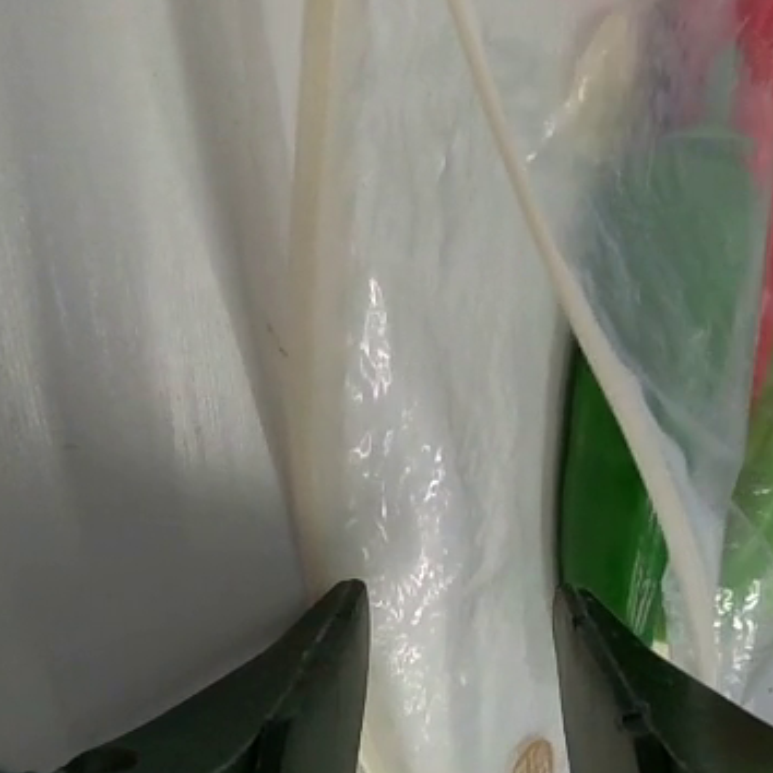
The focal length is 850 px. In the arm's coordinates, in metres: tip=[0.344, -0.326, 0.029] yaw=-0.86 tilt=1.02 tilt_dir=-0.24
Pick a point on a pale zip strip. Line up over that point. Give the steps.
Pale zip strip: pixel (315, 291)
Spot straight below the gripper: (385, 576)
Offset right in the picture ~ -0.015 m
Offset up in the picture ~ 0.054 m
Picture right, in the arm's axes = (cos(yaw), sin(yaw)) = (cos(-0.86), sin(-0.86)) = (0.652, -0.758)
Picture up, in the arm's axes = (-sin(yaw), cos(yaw)) = (0.758, 0.652)
Move = offset right * picture right + offset up * picture up = -0.015 * (0.652, -0.758) + 0.054 * (0.758, 0.652) = (0.031, 0.047) m
New position = tip + move = (0.344, -0.326) + (0.031, 0.047) = (0.375, -0.279) m
Length of the move = sqrt(0.031**2 + 0.047**2) = 0.056 m
Lined up to begin with (within 0.02 m)? 0.056 >= 0.02, so no
